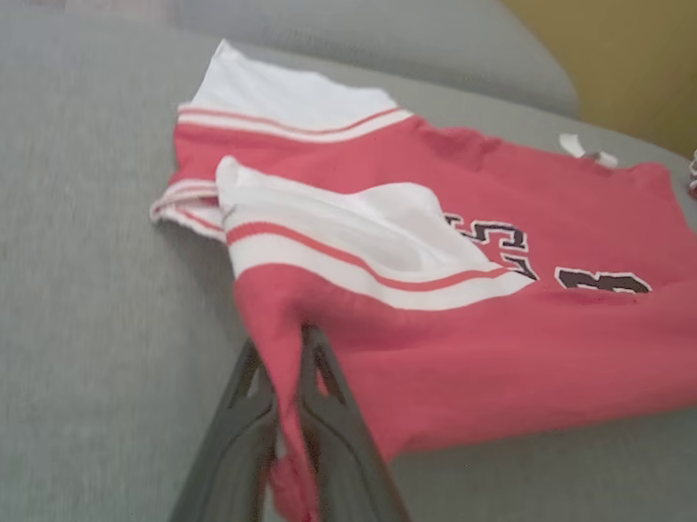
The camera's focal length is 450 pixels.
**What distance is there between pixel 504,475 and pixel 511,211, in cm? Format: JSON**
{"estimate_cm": 17.5}

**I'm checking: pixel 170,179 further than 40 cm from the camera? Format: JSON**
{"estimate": false}

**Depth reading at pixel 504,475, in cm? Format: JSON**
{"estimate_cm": 19.3}

